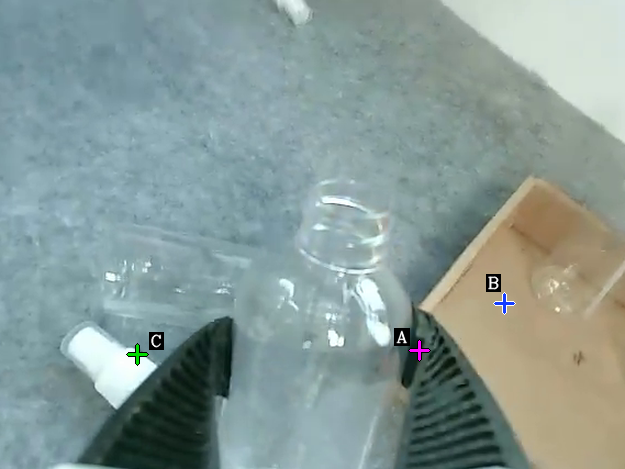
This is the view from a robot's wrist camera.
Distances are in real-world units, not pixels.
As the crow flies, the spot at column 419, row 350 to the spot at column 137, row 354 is 5.8 in.
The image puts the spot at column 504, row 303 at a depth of 11.2 in.
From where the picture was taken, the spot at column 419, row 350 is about 4.7 in away.
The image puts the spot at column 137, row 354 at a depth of 8.7 in.
